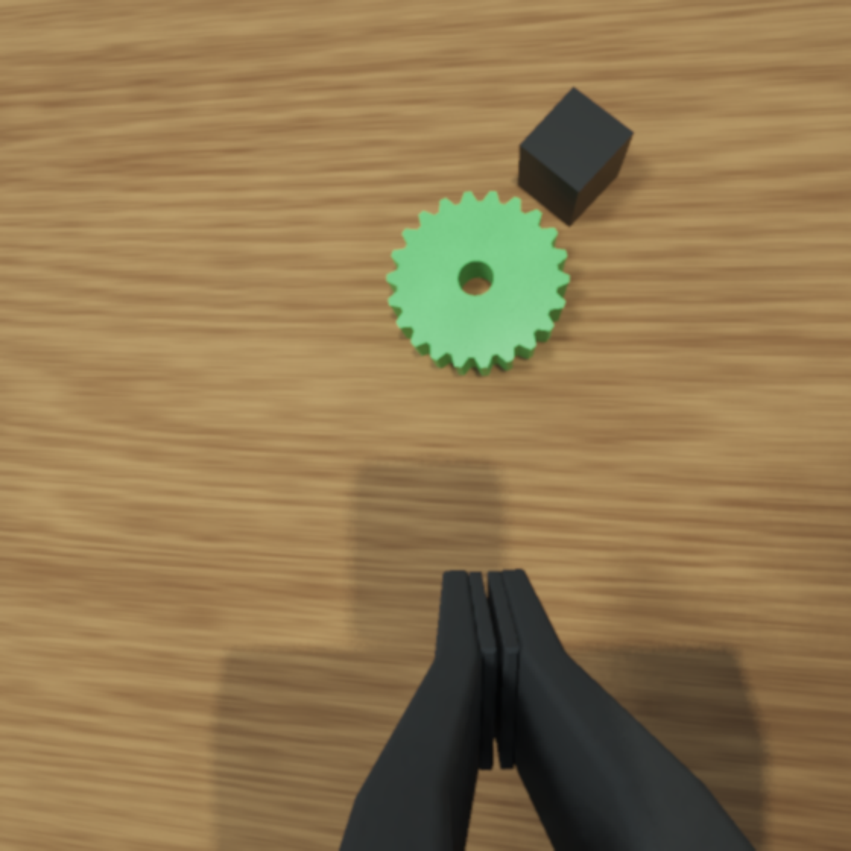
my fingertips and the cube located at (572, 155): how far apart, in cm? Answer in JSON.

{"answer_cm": 13.6}

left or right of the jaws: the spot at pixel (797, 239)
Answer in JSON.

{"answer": "right"}

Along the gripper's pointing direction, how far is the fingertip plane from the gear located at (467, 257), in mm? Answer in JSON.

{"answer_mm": 101}

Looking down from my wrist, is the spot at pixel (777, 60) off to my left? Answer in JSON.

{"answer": false}

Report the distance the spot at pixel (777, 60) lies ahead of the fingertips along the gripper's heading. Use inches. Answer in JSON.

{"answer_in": 5.0}

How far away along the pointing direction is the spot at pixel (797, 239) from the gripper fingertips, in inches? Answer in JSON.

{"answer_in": 4.0}

